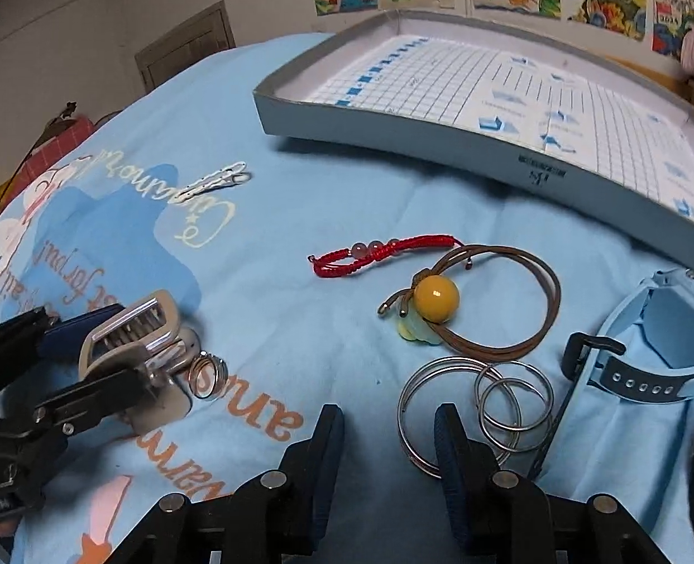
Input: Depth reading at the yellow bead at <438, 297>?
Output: 12.3 cm
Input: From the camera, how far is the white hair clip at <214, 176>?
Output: 23.3 cm
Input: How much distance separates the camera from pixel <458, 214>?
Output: 17.4 cm
